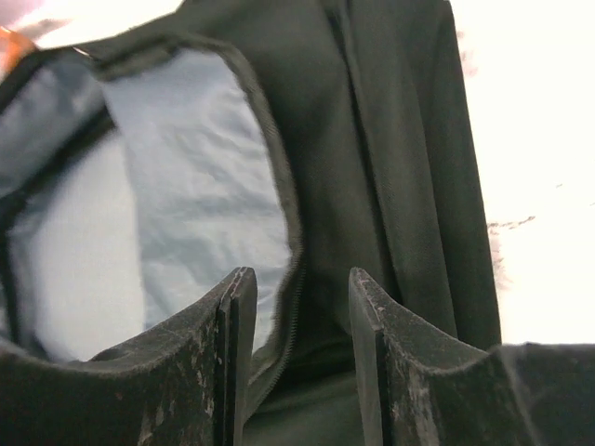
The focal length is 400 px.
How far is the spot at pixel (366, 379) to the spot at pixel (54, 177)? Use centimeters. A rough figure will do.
38 centimeters.
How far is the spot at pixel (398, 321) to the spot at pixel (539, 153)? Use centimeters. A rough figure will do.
19 centimeters.
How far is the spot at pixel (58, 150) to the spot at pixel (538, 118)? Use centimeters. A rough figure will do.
38 centimeters.
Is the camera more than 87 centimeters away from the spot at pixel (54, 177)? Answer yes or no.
No.
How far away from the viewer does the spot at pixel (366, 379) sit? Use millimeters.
101 millimeters.
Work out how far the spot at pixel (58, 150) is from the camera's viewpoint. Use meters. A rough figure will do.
0.37 meters.
